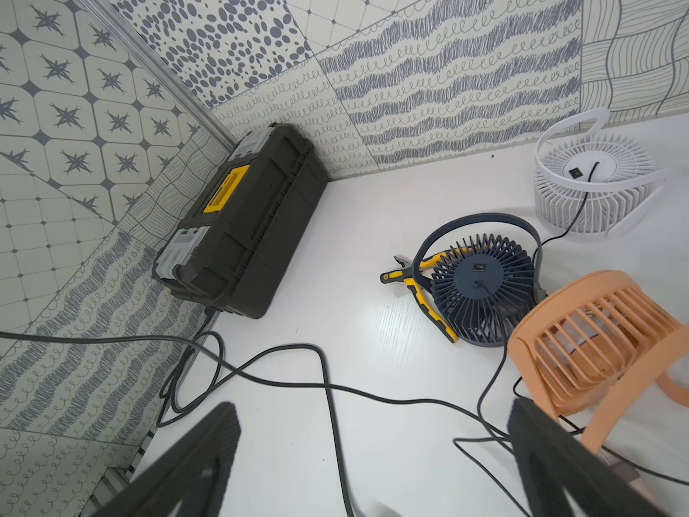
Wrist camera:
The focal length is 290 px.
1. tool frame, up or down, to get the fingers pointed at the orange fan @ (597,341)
It's down.
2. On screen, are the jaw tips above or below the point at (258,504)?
In the photo, the jaw tips are above the point at (258,504).
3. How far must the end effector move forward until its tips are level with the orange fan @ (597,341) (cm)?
I'd say 12 centimetres.
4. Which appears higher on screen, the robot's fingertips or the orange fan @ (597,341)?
In the image, the orange fan @ (597,341) appears higher than the robot's fingertips.
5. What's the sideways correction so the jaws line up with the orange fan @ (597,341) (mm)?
Estimate: 177 millimetres right.
